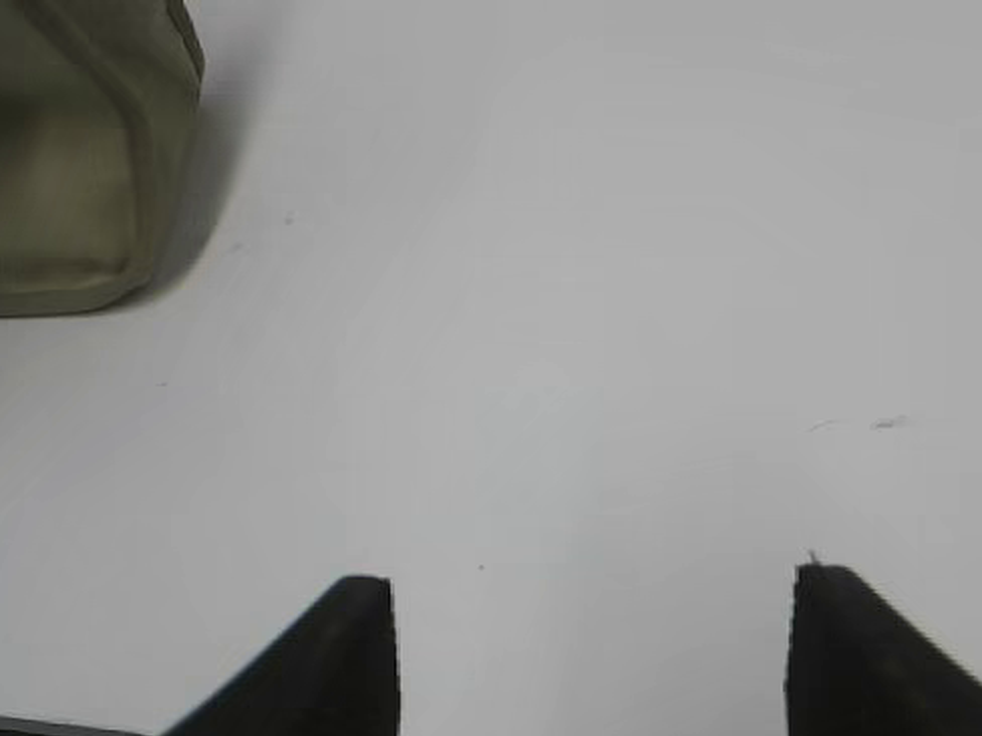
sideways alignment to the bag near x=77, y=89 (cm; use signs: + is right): -18.3
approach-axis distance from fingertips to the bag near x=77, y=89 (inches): 11.3
